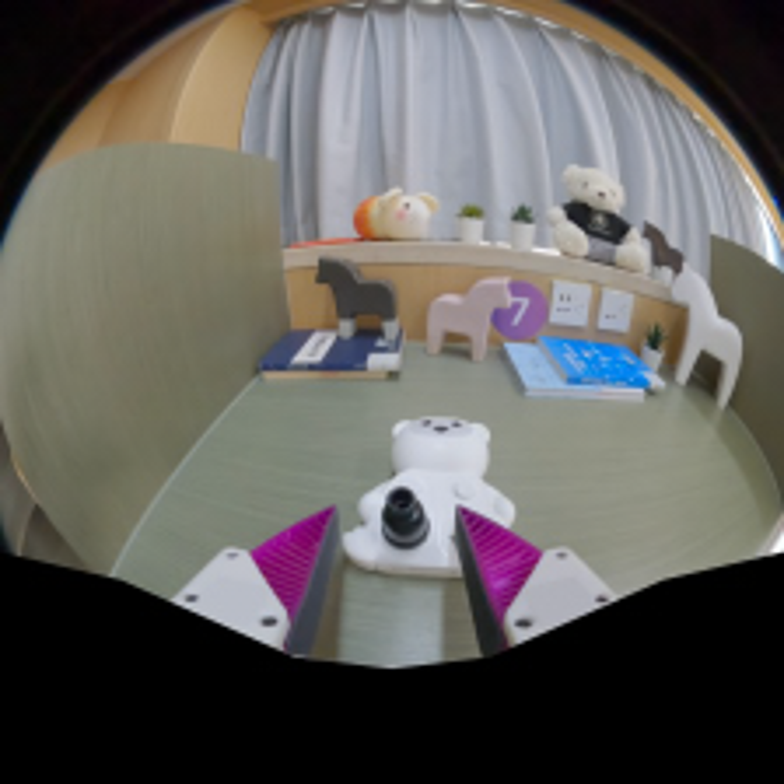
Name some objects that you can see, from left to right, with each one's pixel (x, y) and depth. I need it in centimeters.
dark blue book: [306, 351]; 50.5 cm
black wooden horse: [355, 295]; 49.6 cm
orange and white plush toy: [393, 215]; 52.5 cm
white bear figurine: [442, 463]; 24.1 cm
pink wooden horse: [470, 316]; 48.7 cm
small potted plant: [470, 218]; 57.6 cm
small potted plant: [523, 222]; 52.5 cm
purple round sign: [526, 313]; 53.3 cm
light blue book: [537, 376]; 44.2 cm
bright blue book: [579, 362]; 45.7 cm
white teddy bear: [589, 225]; 48.7 cm

